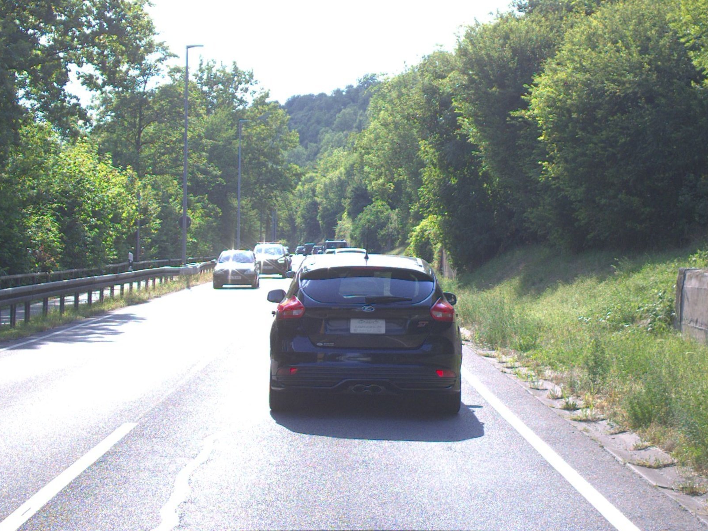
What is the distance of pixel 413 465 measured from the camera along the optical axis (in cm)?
1070

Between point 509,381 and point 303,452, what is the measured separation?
6583mm

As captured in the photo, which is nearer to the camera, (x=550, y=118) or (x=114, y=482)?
(x=114, y=482)

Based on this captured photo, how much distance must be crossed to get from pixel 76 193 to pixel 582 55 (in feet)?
79.9

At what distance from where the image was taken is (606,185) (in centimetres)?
3428

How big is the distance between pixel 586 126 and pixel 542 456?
2327cm

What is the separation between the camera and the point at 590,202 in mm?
38042

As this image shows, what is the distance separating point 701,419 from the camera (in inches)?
424

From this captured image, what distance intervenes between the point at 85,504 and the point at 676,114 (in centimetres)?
2347

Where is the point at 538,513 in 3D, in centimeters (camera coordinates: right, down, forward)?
(108, 144, 890)

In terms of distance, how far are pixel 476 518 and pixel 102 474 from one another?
2.80m

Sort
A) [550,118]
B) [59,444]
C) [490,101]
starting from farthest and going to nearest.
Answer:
[490,101] → [550,118] → [59,444]

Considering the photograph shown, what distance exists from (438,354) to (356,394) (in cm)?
84

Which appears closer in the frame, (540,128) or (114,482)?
(114,482)

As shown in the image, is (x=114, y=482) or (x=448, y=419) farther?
(x=448, y=419)

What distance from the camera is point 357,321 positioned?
1330cm

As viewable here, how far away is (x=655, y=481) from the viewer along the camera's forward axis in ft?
33.2

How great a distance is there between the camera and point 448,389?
13.2 meters

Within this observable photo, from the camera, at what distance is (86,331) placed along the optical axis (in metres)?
27.8

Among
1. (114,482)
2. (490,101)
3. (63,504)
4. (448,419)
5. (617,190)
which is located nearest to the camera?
(63,504)

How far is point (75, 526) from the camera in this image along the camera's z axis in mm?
8242

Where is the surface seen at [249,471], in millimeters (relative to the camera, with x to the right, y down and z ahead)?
(-709, 1394, 10324)

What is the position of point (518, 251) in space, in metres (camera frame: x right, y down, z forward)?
(5.43, -0.46, 49.98)
